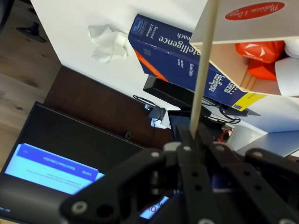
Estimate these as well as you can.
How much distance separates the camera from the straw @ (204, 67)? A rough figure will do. About 15cm.
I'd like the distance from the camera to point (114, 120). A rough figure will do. About 166cm from the camera.
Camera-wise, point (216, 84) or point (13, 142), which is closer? Point (216, 84), by the look of it.
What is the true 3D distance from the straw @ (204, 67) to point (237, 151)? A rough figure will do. The distance is about 87cm.
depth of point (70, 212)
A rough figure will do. 8cm, roughly.
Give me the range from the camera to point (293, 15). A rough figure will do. About 18cm from the camera.
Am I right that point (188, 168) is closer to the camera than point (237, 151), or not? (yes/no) yes
